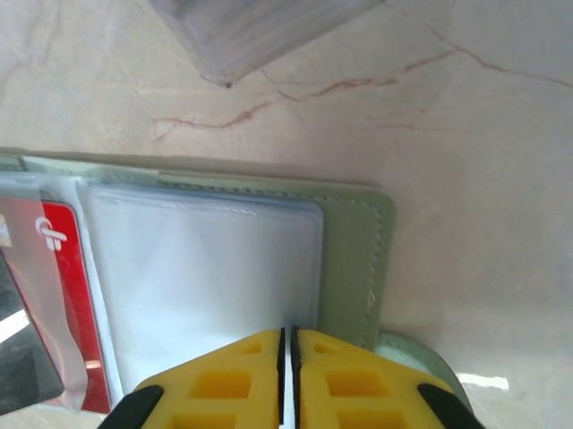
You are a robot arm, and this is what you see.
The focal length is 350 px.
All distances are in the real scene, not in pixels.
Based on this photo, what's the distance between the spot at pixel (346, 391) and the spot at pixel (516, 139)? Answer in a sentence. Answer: The spot at pixel (346, 391) and the spot at pixel (516, 139) are 6.2 cm apart.
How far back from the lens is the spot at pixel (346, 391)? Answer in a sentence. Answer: Along the camera's viewing axis, the spot at pixel (346, 391) is 7.2 cm out.
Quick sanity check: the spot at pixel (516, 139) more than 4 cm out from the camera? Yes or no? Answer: yes
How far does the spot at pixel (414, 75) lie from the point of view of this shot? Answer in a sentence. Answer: The distance from the camera to the spot at pixel (414, 75) is 7.1 cm.
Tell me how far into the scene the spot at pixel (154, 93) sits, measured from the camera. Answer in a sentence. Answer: The estimated depth of the spot at pixel (154, 93) from the camera is 8.4 cm.
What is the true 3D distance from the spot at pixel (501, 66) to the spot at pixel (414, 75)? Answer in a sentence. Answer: The actual distance between the spot at pixel (501, 66) and the spot at pixel (414, 75) is close to 1.6 cm.
